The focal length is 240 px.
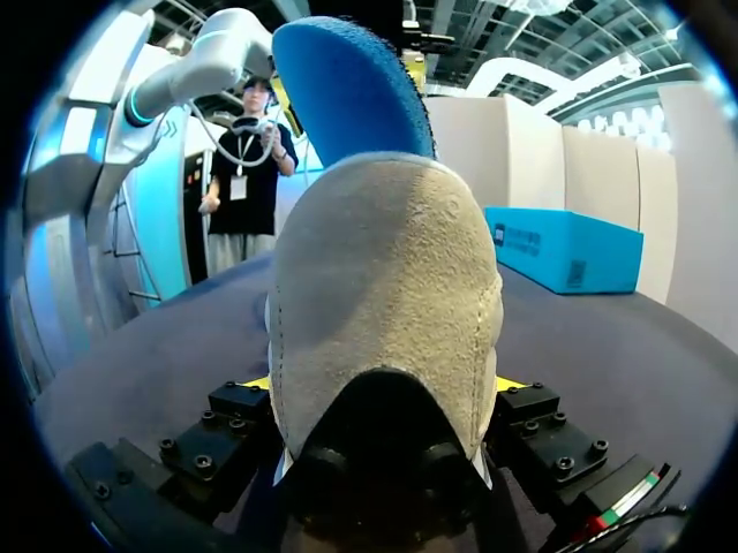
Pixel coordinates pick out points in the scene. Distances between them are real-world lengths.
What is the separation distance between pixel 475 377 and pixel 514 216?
1.705ft

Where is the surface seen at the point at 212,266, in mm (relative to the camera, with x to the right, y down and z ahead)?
(-864, -85, 998)

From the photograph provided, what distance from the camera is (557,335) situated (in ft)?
0.688

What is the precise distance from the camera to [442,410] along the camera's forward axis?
6.0 cm

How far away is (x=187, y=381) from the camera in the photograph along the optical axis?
129 millimetres

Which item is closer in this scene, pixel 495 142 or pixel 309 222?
pixel 309 222

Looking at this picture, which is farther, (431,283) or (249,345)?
(249,345)

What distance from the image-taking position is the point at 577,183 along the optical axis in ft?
4.893

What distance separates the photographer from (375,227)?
0.064 meters

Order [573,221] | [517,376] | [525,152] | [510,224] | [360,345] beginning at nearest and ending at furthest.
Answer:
[360,345] → [517,376] → [573,221] → [510,224] → [525,152]

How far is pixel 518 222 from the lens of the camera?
462 millimetres

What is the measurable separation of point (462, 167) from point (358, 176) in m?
1.850

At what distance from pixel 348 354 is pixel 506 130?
1.894 metres

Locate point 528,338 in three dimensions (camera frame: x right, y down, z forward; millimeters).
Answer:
(146, 55, 212)

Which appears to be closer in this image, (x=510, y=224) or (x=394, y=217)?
(x=394, y=217)

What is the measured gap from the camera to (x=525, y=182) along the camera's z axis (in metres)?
1.459

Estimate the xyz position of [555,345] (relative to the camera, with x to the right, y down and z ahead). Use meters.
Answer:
(0.170, 0.061, 0.194)

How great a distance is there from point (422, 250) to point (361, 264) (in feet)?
0.055

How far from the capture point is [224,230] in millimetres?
982

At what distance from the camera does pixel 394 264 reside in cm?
6.4

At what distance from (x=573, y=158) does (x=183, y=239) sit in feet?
12.585

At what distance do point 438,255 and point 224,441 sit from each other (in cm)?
8.7

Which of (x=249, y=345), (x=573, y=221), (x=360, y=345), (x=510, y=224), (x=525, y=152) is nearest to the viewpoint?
(x=360, y=345)
